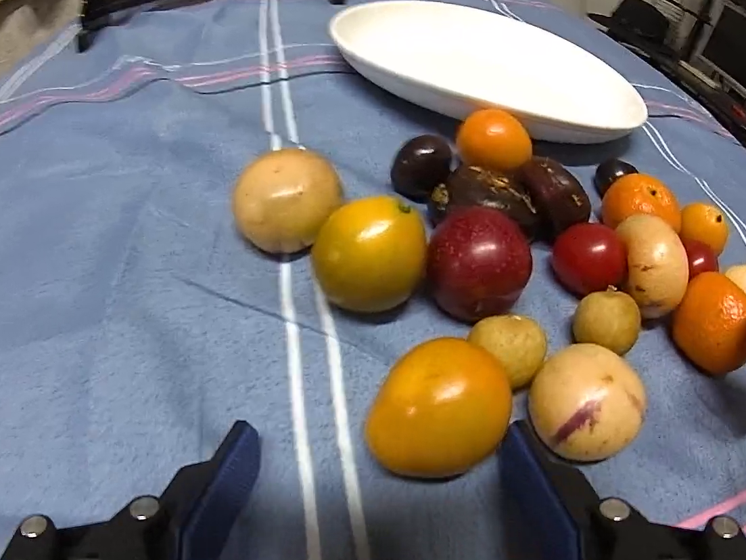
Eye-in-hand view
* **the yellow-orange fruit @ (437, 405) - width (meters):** 0.03
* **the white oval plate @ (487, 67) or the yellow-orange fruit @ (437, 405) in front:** yellow-orange fruit
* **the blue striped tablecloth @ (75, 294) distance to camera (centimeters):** 14
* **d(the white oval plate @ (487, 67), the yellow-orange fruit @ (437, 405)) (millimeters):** 314
